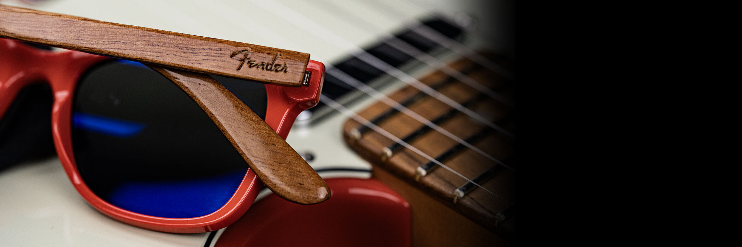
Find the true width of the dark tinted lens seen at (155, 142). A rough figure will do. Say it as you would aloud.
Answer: four centimetres
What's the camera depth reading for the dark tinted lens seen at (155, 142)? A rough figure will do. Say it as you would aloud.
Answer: sixteen centimetres
